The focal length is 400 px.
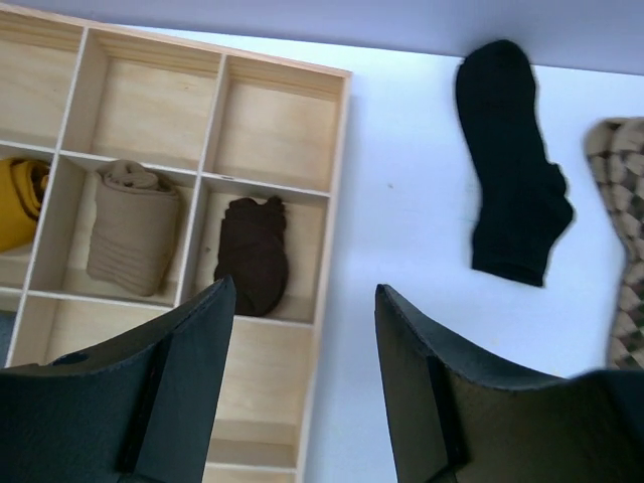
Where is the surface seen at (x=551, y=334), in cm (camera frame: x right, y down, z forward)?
(23.1, 9.0, 39.0)

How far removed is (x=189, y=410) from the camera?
0.100 metres

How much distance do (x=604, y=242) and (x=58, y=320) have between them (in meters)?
0.529

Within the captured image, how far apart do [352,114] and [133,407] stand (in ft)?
1.194

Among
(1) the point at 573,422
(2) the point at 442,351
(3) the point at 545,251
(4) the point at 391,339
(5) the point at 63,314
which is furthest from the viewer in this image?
(3) the point at 545,251

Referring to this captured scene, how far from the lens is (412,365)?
0.091m

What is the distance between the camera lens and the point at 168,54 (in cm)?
34.4

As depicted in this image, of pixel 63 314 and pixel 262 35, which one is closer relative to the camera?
pixel 63 314

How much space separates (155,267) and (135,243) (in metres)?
0.026

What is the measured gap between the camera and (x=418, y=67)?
0.407 metres

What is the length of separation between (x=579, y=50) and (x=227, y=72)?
35.7cm

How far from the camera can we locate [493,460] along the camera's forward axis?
0.055m

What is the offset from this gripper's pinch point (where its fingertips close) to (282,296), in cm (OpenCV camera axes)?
(-2.6, 2.5, 17.6)

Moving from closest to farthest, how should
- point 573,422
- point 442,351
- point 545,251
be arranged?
point 573,422
point 442,351
point 545,251

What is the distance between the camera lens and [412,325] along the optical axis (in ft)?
0.330

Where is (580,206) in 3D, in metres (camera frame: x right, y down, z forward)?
(0.274, -0.039, 0.411)

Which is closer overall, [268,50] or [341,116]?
[341,116]

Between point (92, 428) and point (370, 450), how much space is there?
0.343 m

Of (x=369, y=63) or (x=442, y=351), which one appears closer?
(x=442, y=351)

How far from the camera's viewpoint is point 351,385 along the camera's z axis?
0.358 m

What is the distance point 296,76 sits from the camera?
355mm

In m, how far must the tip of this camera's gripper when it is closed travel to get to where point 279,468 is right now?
0.216

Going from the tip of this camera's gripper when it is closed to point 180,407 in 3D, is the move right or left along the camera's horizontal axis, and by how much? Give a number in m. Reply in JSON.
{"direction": "left", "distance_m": 0.028}

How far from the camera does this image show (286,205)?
368 millimetres

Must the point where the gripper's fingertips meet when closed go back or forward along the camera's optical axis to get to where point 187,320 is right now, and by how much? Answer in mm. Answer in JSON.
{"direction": "back", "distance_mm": 49}

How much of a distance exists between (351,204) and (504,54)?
21.7 centimetres

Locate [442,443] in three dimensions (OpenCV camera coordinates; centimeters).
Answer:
(2.1, 3.4, 6.7)
